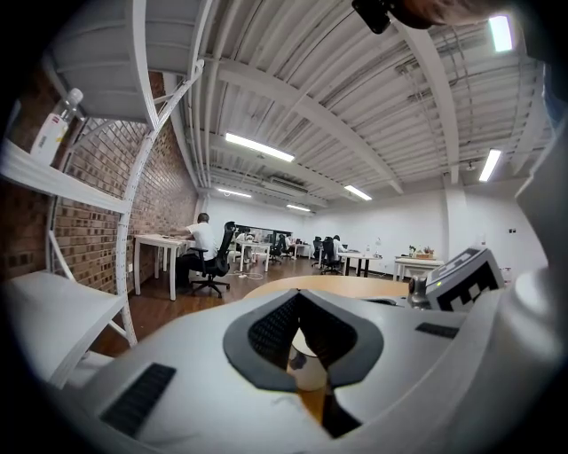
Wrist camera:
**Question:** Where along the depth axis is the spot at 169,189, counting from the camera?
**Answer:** 1.85 metres

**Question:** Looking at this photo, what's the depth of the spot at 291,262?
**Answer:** 4.68 metres

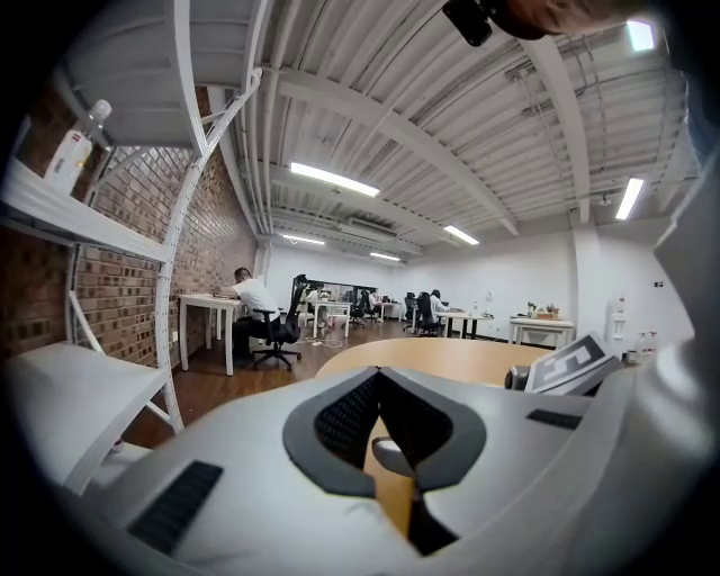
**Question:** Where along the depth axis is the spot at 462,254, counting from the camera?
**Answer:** 4.31 metres

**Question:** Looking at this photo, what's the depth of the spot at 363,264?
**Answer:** 5.16 metres

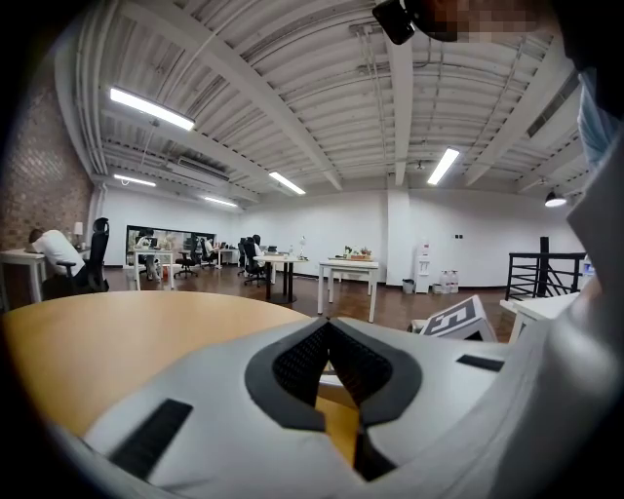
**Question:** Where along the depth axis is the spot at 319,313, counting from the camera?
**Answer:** 1.91 metres

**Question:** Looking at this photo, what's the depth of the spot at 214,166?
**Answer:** 2.88 metres

